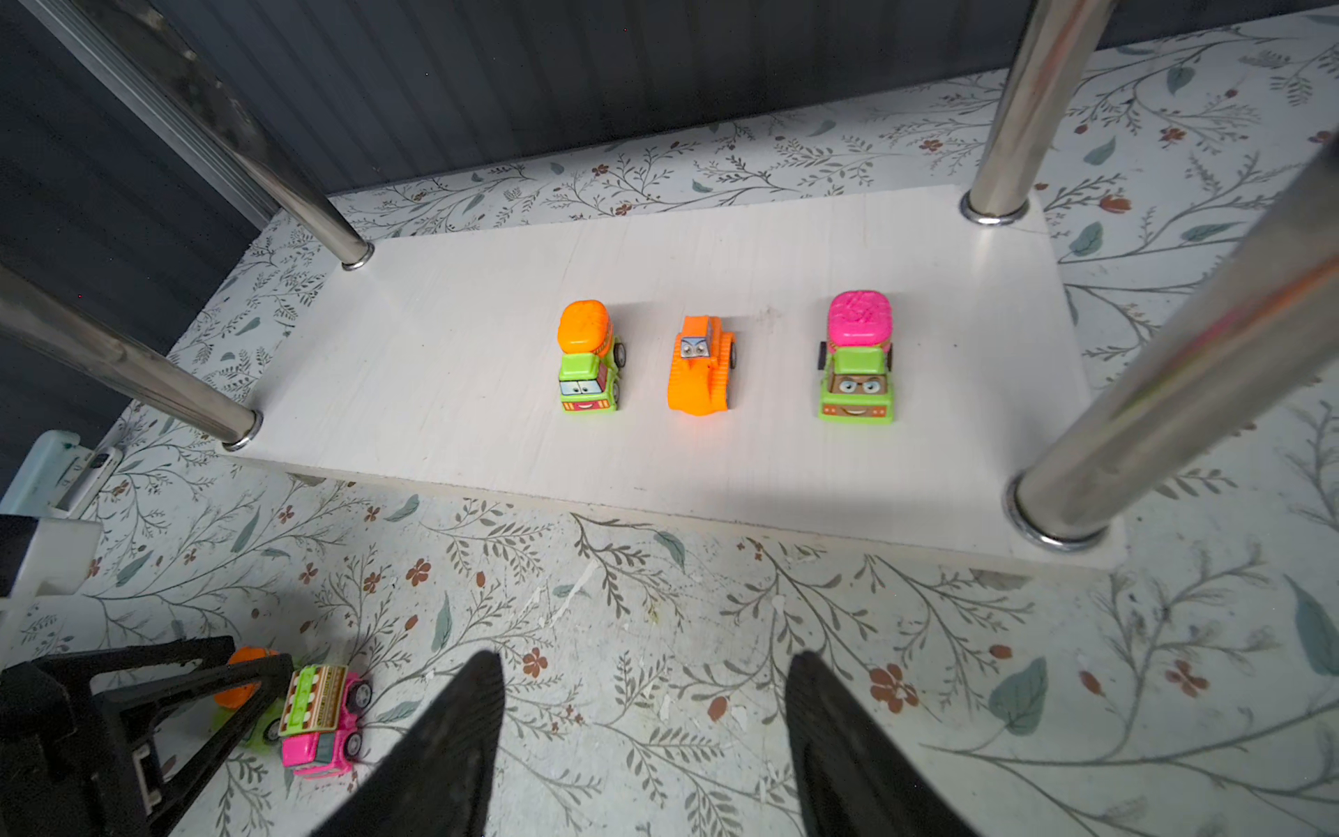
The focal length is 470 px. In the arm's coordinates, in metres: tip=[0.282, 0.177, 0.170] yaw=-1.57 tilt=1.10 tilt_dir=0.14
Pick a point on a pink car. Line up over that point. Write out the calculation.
Pink car: pixel (328, 704)
Where the gripper would land: (734, 725)
Offset right in the picture ≈ -0.214 m
Offset up in the picture ≈ 0.012 m
Picture right, in the arm's axes = (cos(yaw), sin(yaw)) = (cos(-1.57), sin(-1.57)) = (0.001, -1.000)
Picture up, in the arm's axes = (-sin(yaw), cos(yaw)) = (1.000, 0.001)
Move = offset right · picture right + offset up · picture up = -0.214 · (0.001, -1.000) + 0.012 · (1.000, 0.001) = (0.012, 0.214) m
Goal = tip + move = (0.282, 0.177) + (0.012, 0.214) = (0.294, 0.391) m
Distance to move = √(0.012² + 0.214²) = 0.214 m
Lined up to begin with (within 0.02 m)? 0.214 ≥ 0.02, so no
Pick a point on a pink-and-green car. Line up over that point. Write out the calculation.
Pink-and-green car: pixel (858, 347)
Where the gripper would land: (734, 725)
Offset right in the picture ≈ 0.076 m
Offset up in the picture ≈ 0.118 m
Picture right, in the arm's axes = (cos(yaw), sin(yaw)) = (cos(-1.57), sin(-1.57)) = (0.001, -1.000)
Picture up, in the arm's axes = (-sin(yaw), cos(yaw)) = (1.000, 0.001)
Move = offset right · picture right + offset up · picture up = 0.076 · (0.001, -1.000) + 0.118 · (1.000, 0.001) = (0.118, -0.076) m
Goal = tip + move = (0.282, 0.177) + (0.118, -0.076) = (0.400, 0.101) m
Distance to move = √(0.118² + (-0.076)²) = 0.140 m
Lined up to begin with (within 0.02 m)? 0.140 ≥ 0.02, so no
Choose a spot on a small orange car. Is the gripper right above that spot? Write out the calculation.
Small orange car: pixel (704, 347)
Where the gripper would land: (734, 725)
Offset right in the picture ≈ 0.013 m, ignoring height (the point only appears left of the landing spot because of the viewpoint)
Offset up in the picture ≈ 0.134 m
Picture right, in the arm's axes = (cos(yaw), sin(yaw)) = (cos(-1.57), sin(-1.57)) = (0.001, -1.000)
Picture up, in the arm's axes = (-sin(yaw), cos(yaw)) = (1.000, 0.001)
Move = offset right · picture right + offset up · picture up = 0.013 · (0.001, -1.000) + 0.134 · (1.000, 0.001) = (0.134, -0.013) m
Goal = tip + move = (0.282, 0.177) + (0.134, -0.013) = (0.416, 0.164) m
Distance to move = √(0.134² + (-0.013)²) = 0.135 m
Lined up (within 0.02 m)? 0.135 ≥ 0.02, so no
